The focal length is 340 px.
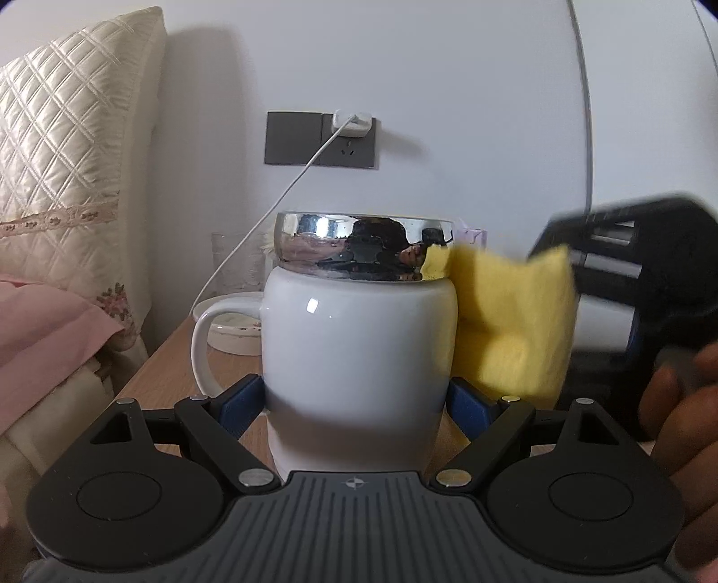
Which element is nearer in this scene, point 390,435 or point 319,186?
point 390,435

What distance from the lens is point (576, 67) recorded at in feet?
1.578

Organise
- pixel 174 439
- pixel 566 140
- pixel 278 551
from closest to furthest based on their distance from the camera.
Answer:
pixel 278 551 < pixel 174 439 < pixel 566 140

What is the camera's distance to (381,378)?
0.332 feet

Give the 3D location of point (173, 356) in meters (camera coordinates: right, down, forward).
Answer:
(-0.165, 0.049, 0.266)

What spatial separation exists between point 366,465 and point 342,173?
1.496 feet

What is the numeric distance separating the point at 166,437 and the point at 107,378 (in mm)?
385

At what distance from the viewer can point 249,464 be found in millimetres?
65

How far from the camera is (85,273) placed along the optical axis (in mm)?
330

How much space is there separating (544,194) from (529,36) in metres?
0.347

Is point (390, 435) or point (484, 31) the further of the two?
point (484, 31)

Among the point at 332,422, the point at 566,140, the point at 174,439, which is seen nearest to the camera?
the point at 174,439

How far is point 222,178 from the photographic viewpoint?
0.456 m

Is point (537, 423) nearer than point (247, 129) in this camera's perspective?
Yes

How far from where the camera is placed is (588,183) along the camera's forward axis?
1.827 feet

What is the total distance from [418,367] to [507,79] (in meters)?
0.626

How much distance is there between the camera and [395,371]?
10.2 centimetres

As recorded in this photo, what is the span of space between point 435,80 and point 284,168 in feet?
0.965

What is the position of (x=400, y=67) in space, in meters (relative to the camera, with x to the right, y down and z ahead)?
(0.068, -0.383, 0.453)

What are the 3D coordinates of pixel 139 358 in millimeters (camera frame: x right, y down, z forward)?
(-313, 81, 403)

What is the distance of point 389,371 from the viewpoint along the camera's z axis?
0.101 metres

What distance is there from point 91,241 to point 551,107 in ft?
2.647

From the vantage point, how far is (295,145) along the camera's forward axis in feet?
1.508
